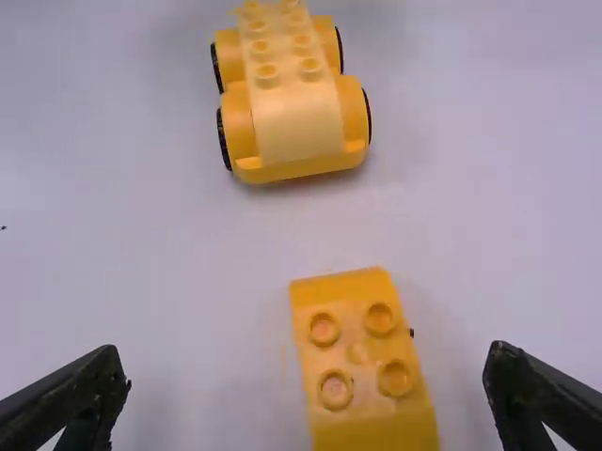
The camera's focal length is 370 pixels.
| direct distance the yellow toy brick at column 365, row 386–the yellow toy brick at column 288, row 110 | 4 in |
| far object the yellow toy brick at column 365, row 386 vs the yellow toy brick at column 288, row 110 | the yellow toy brick at column 288, row 110 |
